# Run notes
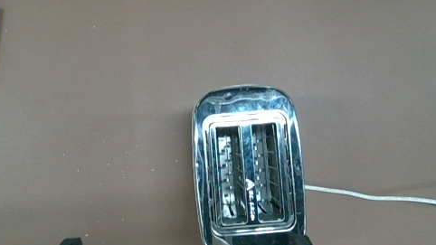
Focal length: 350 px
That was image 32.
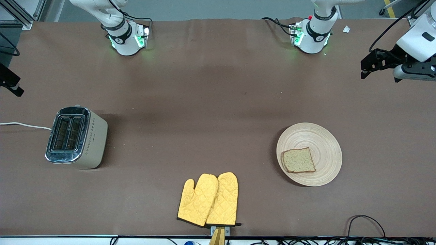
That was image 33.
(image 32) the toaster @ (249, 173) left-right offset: Right 6.9 cm.
